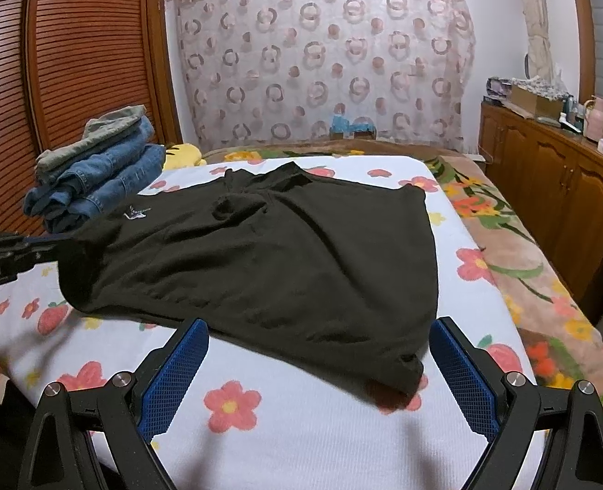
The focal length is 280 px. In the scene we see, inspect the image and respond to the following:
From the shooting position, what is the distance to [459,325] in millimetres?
170

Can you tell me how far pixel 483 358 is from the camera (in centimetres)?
7.6

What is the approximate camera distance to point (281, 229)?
279mm

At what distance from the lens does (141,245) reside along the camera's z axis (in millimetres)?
279

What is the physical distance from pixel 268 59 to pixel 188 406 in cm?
218.7

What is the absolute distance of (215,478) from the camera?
0.348 feet

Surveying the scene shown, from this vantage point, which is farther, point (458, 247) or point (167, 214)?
point (167, 214)

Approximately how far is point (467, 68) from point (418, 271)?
82.85 inches

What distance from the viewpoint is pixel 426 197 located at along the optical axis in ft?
1.07

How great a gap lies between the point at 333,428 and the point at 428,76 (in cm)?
213.2

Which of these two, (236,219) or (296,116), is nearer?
(236,219)

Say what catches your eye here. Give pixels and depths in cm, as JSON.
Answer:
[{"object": "flowered bed", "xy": [321, 433], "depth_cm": 12.7}, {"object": "black shorts", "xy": [275, 257], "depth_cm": 24.3}, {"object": "patterned curtain", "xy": [321, 60], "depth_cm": 173.1}]

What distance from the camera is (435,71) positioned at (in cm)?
157.2

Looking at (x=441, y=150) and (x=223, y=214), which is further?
(x=441, y=150)

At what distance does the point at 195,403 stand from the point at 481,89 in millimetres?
2318

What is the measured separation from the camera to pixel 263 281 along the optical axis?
0.22 meters

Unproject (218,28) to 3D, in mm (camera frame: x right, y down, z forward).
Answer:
(-659, -1643, 1663)

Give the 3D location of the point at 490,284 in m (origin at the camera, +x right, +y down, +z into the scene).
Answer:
(0.153, 0.032, 0.196)
